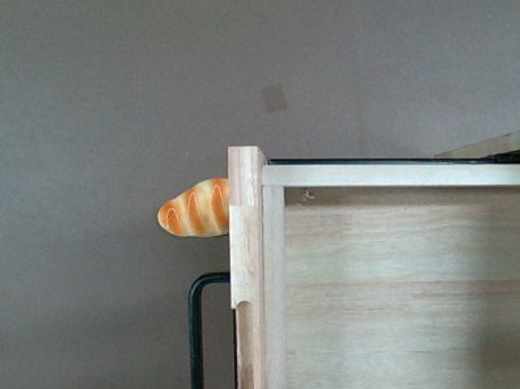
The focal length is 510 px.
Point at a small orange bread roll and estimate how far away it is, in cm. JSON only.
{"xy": [199, 211], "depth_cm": 55.7}
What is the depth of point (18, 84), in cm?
57.1
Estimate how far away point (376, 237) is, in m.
0.389
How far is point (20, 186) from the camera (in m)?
0.584
